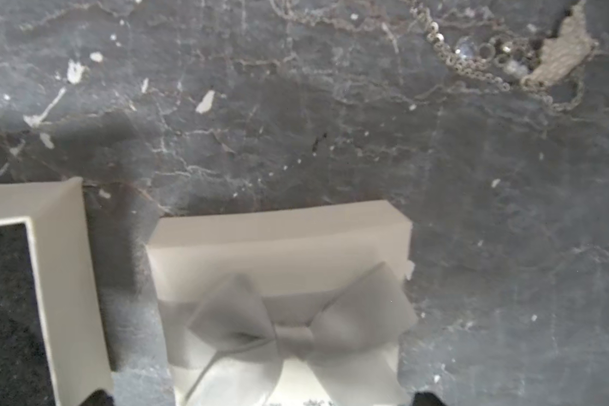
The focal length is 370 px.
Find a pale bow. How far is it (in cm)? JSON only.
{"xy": [341, 344], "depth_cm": 10.5}
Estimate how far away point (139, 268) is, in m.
0.120
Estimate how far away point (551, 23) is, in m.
0.108
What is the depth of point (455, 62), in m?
0.109
